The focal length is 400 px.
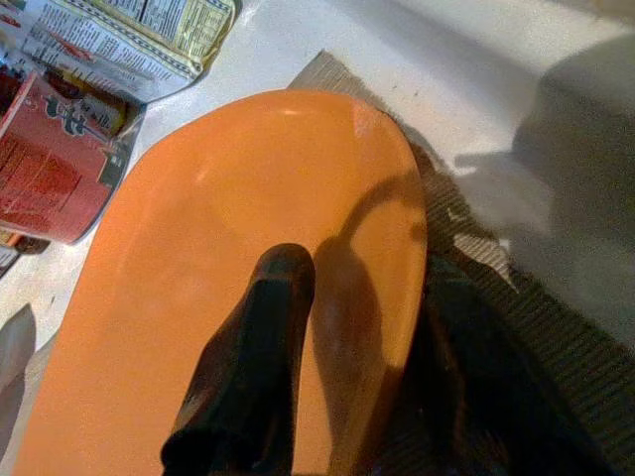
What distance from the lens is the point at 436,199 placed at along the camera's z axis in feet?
0.367

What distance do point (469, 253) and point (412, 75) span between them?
7.0 centimetres

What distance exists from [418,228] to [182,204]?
0.472 ft

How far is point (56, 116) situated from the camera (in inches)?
10.94

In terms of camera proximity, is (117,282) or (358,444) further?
(117,282)

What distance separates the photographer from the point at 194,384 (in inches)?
2.52

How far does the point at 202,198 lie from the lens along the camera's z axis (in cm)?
19.1

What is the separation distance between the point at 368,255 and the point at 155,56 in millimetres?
231

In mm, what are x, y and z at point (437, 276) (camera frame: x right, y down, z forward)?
(26, 9, 87)

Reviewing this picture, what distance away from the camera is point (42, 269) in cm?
36.2

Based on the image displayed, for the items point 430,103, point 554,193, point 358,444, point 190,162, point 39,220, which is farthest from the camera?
point 39,220

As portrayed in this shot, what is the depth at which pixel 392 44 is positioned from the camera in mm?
153

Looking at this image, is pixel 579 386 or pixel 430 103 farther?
pixel 430 103

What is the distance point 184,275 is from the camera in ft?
0.594

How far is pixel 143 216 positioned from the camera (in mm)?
220

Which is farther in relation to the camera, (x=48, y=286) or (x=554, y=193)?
(x=48, y=286)

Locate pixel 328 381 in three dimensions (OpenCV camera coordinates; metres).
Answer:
(0.003, 0.037, 0.099)

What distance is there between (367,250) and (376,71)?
8.2 cm

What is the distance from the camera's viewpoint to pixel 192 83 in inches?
11.59

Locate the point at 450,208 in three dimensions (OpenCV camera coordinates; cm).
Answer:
(3.6, -0.7, 10.9)

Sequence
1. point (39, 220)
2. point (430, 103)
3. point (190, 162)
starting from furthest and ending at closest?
point (39, 220) → point (190, 162) → point (430, 103)

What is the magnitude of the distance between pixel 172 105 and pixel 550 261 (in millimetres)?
294

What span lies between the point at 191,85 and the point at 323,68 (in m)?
0.152
